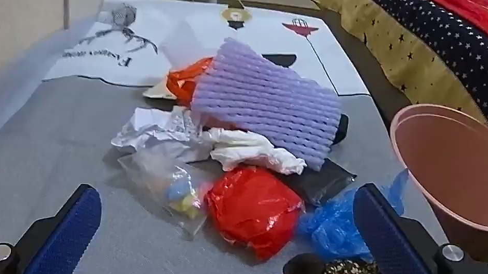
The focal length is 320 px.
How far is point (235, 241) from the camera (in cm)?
21.6
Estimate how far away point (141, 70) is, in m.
0.441
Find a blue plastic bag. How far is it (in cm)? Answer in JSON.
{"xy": [332, 232], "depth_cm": 21.7}
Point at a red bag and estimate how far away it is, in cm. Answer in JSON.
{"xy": [255, 210], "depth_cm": 22.3}
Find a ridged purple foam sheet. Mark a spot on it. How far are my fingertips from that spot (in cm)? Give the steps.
Where the fingertips would meet: at (227, 180), depth ≈ 13.1 cm
Ridged purple foam sheet: at (246, 92), depth ≈ 30.6 cm
Ahead = object depth - fingertip depth = 30.6 - 13.1 = 17.5 cm
Right of the fingertips ≈ 1.8 cm
Down from the fingertips ≈ -3.9 cm
Total distance = sqrt(ahead^2 + right^2 + down^2) = sqrt(17.5^2 + 1.8^2 + (-3.9)^2) = 18.0 cm
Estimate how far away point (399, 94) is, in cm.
69.0
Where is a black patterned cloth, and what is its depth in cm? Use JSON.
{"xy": [473, 50], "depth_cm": 44.2}
